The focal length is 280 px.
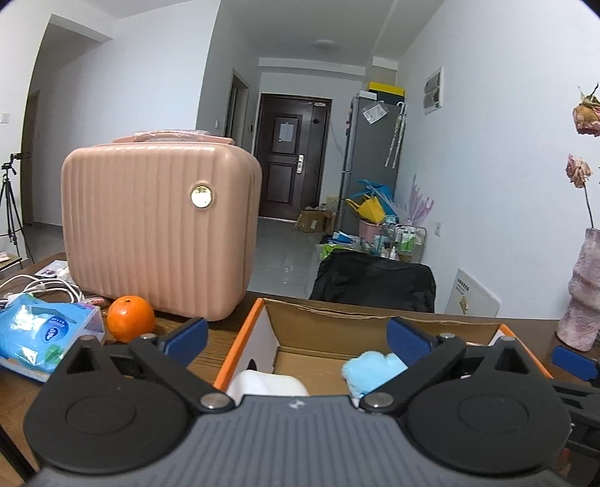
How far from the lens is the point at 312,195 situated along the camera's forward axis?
451.8 cm

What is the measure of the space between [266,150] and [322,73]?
5.179 ft

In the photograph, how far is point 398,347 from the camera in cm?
12.2

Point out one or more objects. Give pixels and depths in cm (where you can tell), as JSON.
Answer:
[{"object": "blue tissue pack", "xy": [41, 333]}, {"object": "light blue plush", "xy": [371, 369], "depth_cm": 25.8}, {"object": "pink ribbed case", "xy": [158, 232], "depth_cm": 31.1}]

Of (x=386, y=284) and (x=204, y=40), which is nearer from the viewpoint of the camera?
(x=386, y=284)

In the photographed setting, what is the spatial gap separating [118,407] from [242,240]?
0.993 ft

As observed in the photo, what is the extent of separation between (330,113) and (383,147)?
6.113ft

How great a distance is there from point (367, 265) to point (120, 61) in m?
3.14

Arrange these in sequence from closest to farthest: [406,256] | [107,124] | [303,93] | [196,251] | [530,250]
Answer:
[196,251], [530,250], [406,256], [107,124], [303,93]

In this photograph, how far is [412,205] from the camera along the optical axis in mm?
2129

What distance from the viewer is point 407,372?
7.1cm

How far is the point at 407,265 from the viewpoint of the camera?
107.2 centimetres

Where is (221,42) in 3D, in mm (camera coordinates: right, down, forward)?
(-788, -2144, 2213)

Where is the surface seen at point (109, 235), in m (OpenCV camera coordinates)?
(-0.253, -0.020, 0.315)

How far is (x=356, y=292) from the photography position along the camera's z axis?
112.5 cm

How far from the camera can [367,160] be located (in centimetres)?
267.8

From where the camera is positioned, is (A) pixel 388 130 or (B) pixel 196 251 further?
(A) pixel 388 130

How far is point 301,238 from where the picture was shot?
3840 mm
